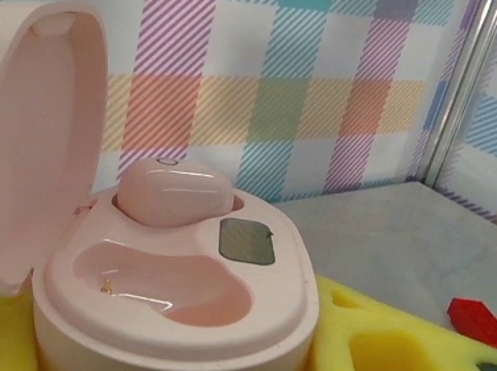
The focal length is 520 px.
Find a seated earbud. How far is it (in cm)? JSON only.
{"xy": [170, 191], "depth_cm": 8.6}
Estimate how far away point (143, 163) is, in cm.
9.0
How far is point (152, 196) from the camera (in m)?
0.085
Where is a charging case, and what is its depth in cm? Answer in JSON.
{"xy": [169, 326], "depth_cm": 5.7}
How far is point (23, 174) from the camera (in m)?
0.087
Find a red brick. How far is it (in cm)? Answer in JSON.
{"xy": [484, 326], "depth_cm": 48.0}
